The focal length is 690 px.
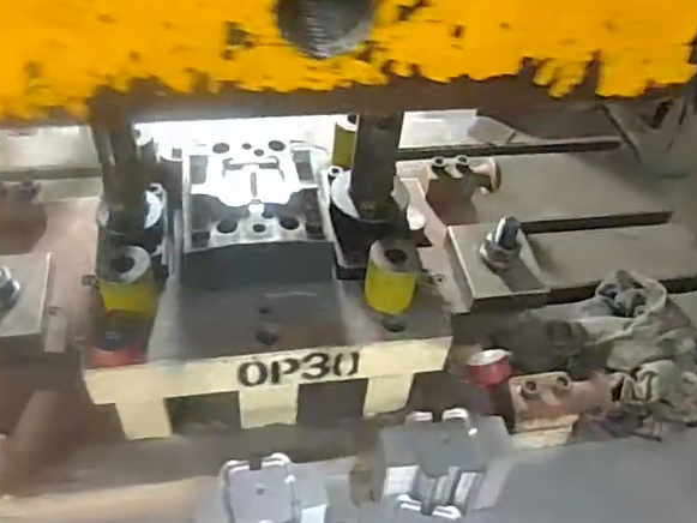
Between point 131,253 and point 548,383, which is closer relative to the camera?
point 131,253

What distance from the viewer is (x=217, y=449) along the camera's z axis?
0.589 m

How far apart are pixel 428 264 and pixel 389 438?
263mm

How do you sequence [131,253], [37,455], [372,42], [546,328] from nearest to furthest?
[372,42], [131,253], [37,455], [546,328]

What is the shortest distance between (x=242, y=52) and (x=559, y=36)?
10.4 centimetres

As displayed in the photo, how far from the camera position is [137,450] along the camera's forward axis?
0.570m

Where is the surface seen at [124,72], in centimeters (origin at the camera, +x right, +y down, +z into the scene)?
(-6.9, -5.8, 21.3)

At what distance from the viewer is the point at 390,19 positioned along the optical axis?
0.216 meters

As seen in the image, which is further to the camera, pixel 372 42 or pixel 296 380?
pixel 296 380

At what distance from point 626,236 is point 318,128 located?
0.417 meters

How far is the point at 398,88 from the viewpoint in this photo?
23.6 cm

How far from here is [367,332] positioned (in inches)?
22.11

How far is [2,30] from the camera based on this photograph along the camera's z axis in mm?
196

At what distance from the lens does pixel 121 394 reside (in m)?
0.545

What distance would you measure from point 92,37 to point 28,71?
2.3 centimetres

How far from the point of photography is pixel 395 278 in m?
0.567

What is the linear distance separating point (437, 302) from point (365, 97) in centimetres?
35.2

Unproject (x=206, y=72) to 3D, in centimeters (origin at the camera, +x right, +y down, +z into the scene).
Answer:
(-4.5, -6.0, 21.8)

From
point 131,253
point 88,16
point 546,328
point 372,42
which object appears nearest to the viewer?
point 88,16

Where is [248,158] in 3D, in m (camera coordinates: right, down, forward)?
(-0.087, -0.090, 0.605)

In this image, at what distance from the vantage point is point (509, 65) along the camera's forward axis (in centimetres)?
23.6

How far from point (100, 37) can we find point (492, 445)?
44.5 cm

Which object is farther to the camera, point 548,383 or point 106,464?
point 548,383
